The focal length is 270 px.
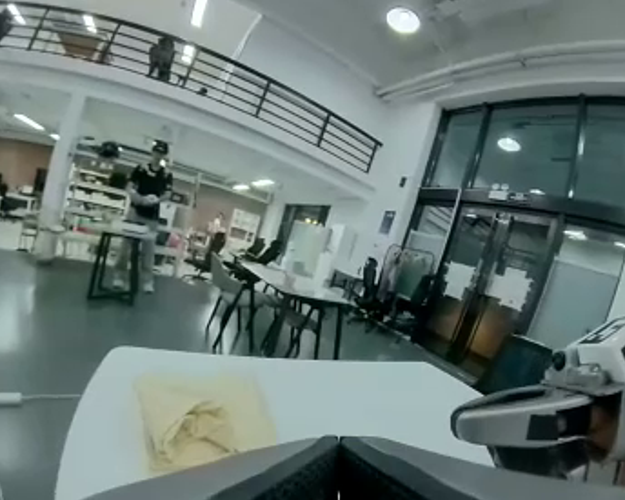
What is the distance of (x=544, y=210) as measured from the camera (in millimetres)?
3070

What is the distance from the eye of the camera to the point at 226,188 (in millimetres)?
7360

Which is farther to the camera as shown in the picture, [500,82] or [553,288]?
[500,82]

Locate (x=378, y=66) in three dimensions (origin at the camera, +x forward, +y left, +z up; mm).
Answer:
(5511, -1345, 4044)

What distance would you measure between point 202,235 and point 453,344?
6398mm

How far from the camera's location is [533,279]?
118.66 inches

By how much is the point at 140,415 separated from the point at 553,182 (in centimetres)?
484.8

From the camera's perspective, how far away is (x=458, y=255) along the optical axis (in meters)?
4.109

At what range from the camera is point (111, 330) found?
2.005 meters

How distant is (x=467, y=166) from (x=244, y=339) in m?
4.480

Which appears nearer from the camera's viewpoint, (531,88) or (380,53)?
(531,88)

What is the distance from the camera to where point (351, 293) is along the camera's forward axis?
514.2cm

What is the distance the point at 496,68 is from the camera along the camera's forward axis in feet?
11.861

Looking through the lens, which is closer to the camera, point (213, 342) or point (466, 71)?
point (213, 342)

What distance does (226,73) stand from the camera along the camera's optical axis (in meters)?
4.368

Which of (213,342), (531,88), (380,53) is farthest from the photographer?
(380,53)

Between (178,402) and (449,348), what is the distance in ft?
14.103

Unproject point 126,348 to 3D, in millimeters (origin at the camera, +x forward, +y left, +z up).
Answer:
(574, 457, -219)

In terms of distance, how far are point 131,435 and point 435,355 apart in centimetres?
441.8

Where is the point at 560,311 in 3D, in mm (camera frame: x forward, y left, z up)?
(2648, -3151, -661)

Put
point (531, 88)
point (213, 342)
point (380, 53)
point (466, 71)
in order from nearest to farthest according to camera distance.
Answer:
point (213, 342) < point (531, 88) < point (466, 71) < point (380, 53)

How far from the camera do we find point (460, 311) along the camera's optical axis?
3792 mm

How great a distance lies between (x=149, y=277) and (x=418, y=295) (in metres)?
3.799
